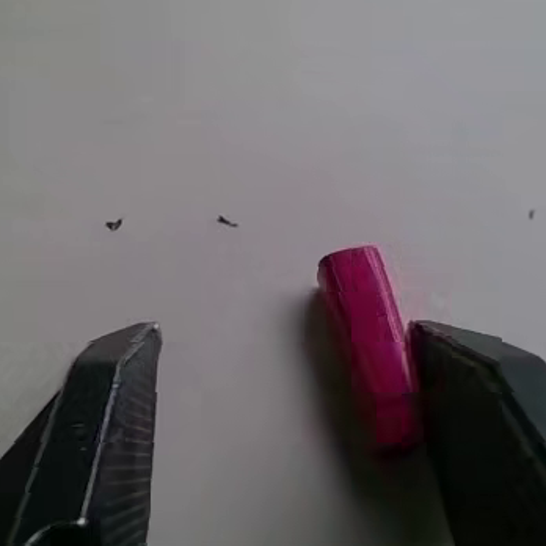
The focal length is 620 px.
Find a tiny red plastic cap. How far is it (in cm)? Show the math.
Position in the image: (369, 342)
Edges: (344, 250), (408, 449)
Size in pixels = √((408 − 344)² + (449 − 250)²) = 209 px
Actual size ≈ 3.5 cm
Distance = focal length × actual size ÷ size in pixels = 620 × 3.5 ÷ 209 = 10.4 cm
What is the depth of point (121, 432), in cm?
7.4
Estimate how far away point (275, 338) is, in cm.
10.9
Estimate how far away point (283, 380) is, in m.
0.10
